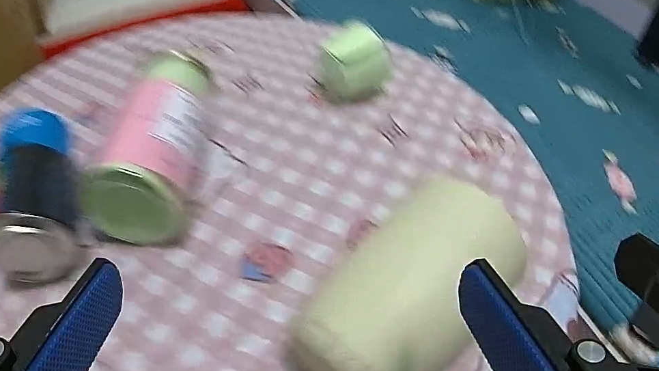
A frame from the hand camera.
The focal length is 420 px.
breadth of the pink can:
6.2 cm.
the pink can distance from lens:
22.8 cm.
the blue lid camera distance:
25.9 cm.
